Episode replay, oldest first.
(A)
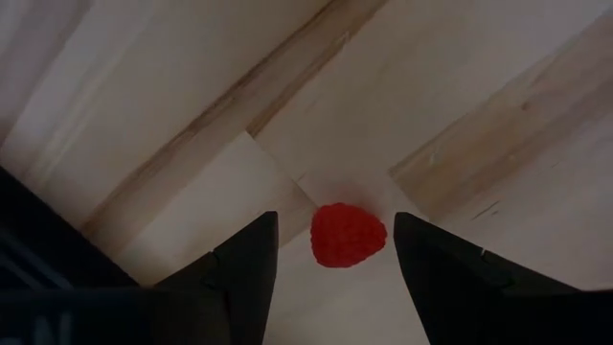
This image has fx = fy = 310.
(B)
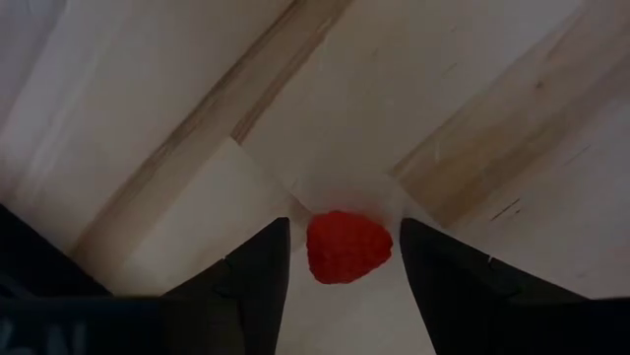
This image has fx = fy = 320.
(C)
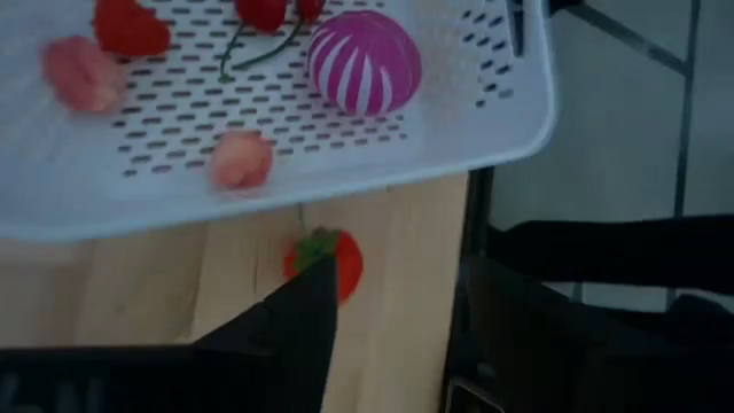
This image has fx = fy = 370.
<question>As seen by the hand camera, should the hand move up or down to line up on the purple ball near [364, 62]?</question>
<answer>up</answer>
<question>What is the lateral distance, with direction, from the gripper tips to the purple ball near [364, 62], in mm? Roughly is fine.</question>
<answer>left by 13</answer>
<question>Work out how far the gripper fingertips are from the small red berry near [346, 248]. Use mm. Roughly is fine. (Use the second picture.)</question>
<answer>14</answer>
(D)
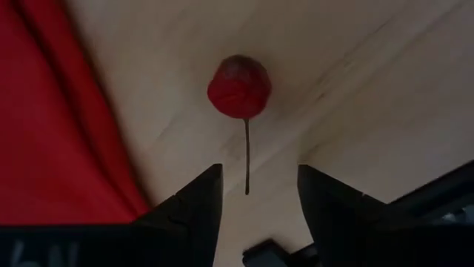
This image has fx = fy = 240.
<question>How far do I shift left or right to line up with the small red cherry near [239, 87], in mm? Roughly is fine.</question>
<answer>left by 10</answer>
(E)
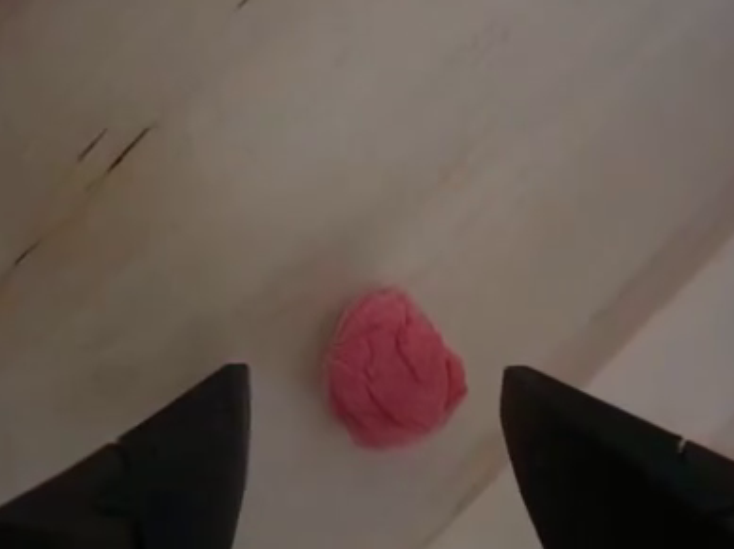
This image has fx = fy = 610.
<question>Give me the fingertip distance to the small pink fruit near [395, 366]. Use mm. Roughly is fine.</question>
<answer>14</answer>
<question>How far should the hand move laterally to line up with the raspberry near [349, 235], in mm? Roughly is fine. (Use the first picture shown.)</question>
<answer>right by 4</answer>
